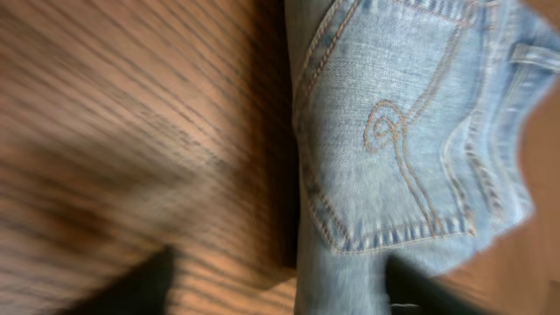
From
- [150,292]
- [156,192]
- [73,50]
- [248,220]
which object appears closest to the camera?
[150,292]

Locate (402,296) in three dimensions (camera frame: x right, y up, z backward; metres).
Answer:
(0.031, -0.036, -0.073)

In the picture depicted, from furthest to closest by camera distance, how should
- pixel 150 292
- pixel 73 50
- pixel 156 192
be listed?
pixel 156 192 → pixel 73 50 → pixel 150 292

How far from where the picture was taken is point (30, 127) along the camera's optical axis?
94 millimetres

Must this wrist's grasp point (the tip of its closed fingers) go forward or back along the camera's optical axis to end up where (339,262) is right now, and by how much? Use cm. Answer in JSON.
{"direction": "forward", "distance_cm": 4.6}

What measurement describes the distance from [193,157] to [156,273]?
6.4 centimetres

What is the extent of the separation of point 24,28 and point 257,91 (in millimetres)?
89

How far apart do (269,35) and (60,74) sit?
0.090m

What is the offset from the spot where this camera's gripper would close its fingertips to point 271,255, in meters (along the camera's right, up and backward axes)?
(-0.004, -0.022, -0.069)

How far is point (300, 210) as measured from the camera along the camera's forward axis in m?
0.152

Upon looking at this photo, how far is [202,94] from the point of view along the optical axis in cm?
12.7

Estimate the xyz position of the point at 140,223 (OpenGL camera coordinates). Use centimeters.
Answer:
(-5.9, -2.7, -11.9)

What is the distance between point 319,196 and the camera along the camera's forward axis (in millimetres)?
139

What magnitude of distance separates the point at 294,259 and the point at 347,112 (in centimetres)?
9.5

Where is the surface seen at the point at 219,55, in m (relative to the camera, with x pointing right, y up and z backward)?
(-0.028, 0.047, -0.129)

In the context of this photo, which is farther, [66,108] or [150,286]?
[66,108]

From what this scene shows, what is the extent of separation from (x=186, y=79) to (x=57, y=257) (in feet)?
0.275

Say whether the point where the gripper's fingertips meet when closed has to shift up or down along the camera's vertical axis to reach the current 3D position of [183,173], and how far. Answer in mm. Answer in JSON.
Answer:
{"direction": "up", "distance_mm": 27}

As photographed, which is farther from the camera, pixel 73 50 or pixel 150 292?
pixel 73 50

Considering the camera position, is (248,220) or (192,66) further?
(248,220)

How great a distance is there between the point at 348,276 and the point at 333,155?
62 millimetres

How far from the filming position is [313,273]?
0.454 feet

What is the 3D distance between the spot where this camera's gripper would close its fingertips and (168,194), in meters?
0.059

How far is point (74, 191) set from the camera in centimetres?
10.3

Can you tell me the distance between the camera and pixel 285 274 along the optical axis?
173mm

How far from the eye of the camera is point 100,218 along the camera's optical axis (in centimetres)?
11.0

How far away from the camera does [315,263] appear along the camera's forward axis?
138mm
